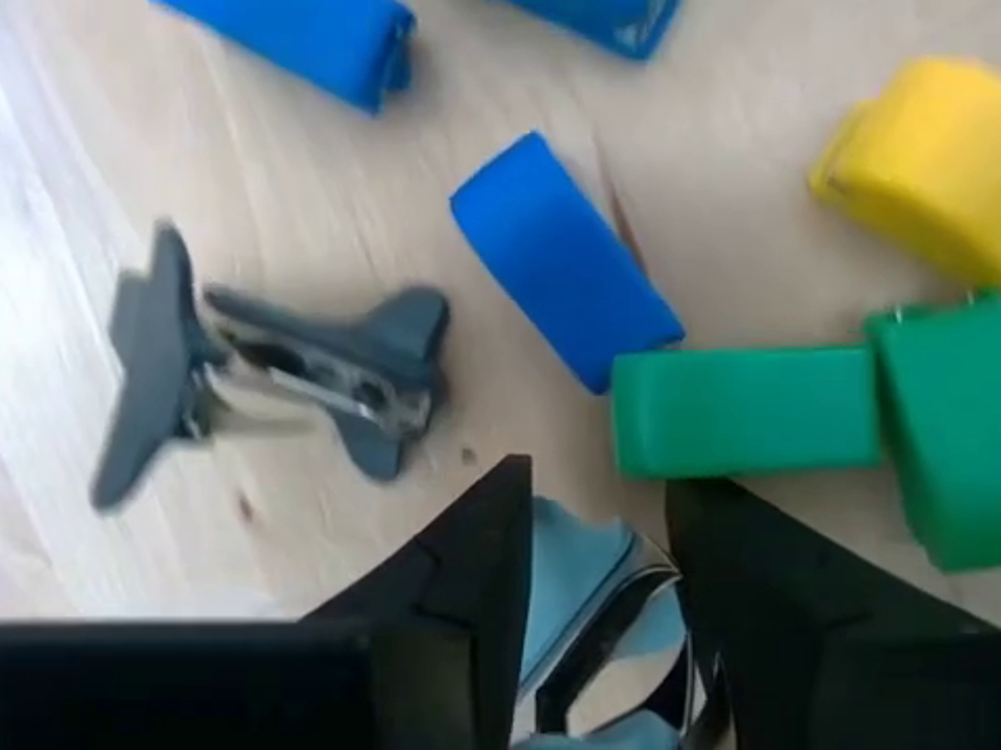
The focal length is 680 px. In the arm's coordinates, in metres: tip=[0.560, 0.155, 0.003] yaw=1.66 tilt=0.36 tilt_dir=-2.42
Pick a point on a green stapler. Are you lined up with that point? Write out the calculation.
Green stapler: at (849, 419)
Spot straight below the gripper: (617, 479)
Error right in the picture ≈ 0.033 m
Error up in the picture ≈ 0.013 m
Picture right, in the arm's axes = (cos(yaw), sin(yaw)) = (cos(1.66), sin(1.66)) = (-0.089, 0.996)
Picture up, in the arm's axes = (-sin(yaw), cos(yaw)) = (-0.996, -0.089)
Move = error right × picture right + error up × picture up = 0.033 × (-0.089, 0.996) + 0.013 × (-0.996, -0.089) = (-0.016, 0.032) m
New position = tip + move = (0.560, 0.155) + (-0.016, 0.032) = (0.544, 0.187) m
Distance to move = √((-0.016)² + 0.032²) = 0.036 m
Lined up (within 0.02 m)? 0.036 ≥ 0.02, so no
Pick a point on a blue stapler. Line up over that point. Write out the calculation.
Blue stapler: at (566, 259)
Spot straight below the gripper: (617, 479)
Error right in the picture ≈ -0.006 m
Error up in the picture ≈ 0.036 m
Picture right, in the arm's axes = (cos(yaw), sin(yaw)) = (cos(1.66), sin(1.66)) = (-0.089, 0.996)
Picture up, in the arm's axes = (-sin(yaw), cos(yaw)) = (-0.996, -0.089)
Move = error right × picture right + error up × picture up = -0.006 × (-0.089, 0.996) + 0.036 × (-0.996, -0.089) = (-0.035, -0.009) m
New position = tip + move = (0.560, 0.155) + (-0.035, -0.009) = (0.525, 0.146) m
Distance to move = √((-0.035)² + (-0.009)²) = 0.036 m
Lined up before moving (within 0.02 m)? 0.036 ≥ 0.02, so no
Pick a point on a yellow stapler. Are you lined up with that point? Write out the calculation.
Yellow stapler: at (979, 176)
Spot straight below the gripper: (617, 479)
Error right in the picture ≈ 0.047 m
Error up in the picture ≈ 0.045 m
Picture right, in the arm's axes = (cos(yaw), sin(yaw)) = (cos(1.66), sin(1.66)) = (-0.089, 0.996)
Picture up, in the arm's axes = (-sin(yaw), cos(yaw)) = (-0.996, -0.089)
Move = error right × picture right + error up × picture up = 0.047 × (-0.089, 0.996) + 0.045 × (-0.996, -0.089) = (-0.049, 0.043) m
New position = tip + move = (0.560, 0.155) + (-0.049, 0.043) = (0.511, 0.198) m
Distance to move = √((-0.049)² + 0.043²) = 0.065 m
Lined up (within 0.02 m)? 0.065 ≥ 0.02, so no
